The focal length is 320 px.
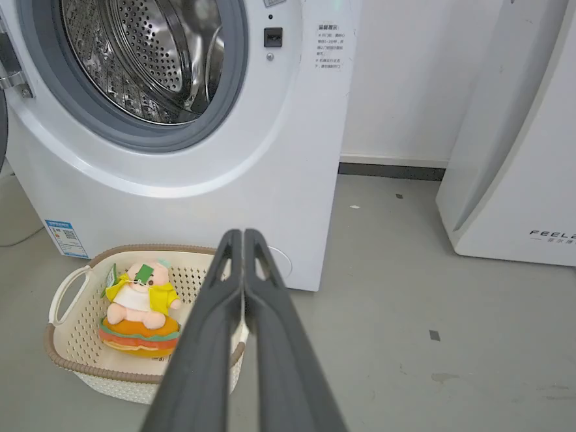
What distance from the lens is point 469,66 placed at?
33.09 inches

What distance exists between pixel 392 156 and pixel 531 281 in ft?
1.505

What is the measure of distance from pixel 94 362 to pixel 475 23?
106.0 cm

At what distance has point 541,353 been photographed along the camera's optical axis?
0.611 metres

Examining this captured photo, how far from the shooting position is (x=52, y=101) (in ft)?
1.541

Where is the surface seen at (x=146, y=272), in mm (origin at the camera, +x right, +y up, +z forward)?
(-244, -98, 523)

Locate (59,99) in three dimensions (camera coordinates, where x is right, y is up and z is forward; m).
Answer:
(-0.370, 0.192, 0.467)

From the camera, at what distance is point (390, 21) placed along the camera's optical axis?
2.601 ft

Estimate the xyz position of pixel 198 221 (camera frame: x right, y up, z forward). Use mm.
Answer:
(-164, -8, 568)

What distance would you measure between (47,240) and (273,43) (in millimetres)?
795

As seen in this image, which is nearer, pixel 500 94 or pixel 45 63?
pixel 45 63

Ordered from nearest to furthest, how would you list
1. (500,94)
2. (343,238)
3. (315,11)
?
(315,11) < (500,94) < (343,238)

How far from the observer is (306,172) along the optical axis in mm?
487

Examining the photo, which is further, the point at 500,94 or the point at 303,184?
the point at 500,94

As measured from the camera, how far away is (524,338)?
25.00 inches

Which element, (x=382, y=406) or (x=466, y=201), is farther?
(x=466, y=201)

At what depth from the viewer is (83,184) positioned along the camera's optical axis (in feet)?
1.785

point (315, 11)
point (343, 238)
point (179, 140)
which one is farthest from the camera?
point (343, 238)

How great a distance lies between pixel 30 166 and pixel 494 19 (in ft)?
3.387

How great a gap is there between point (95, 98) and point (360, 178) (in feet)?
2.586

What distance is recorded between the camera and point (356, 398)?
20.83 inches

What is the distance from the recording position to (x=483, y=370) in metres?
0.582

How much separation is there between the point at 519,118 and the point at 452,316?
373mm
